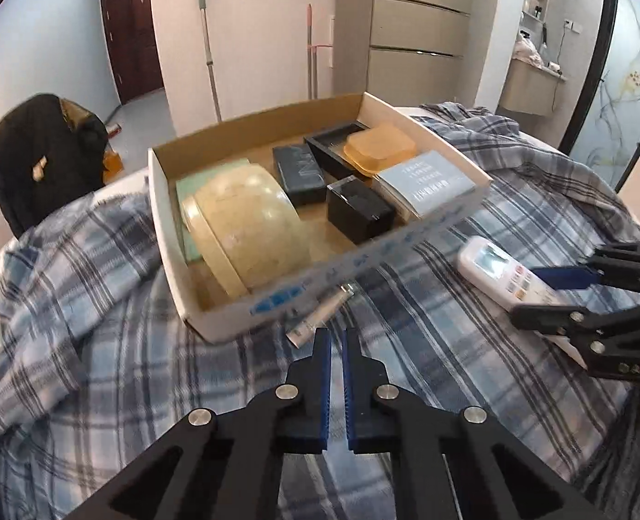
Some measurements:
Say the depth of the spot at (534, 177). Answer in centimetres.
26.3 centimetres
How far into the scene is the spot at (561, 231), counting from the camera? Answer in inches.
8.5 inches
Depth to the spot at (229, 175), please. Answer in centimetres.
12.9 centimetres
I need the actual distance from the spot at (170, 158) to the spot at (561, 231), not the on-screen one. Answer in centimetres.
39.7 centimetres
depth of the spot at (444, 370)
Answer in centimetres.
14.1 centimetres
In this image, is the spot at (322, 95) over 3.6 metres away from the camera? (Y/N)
N
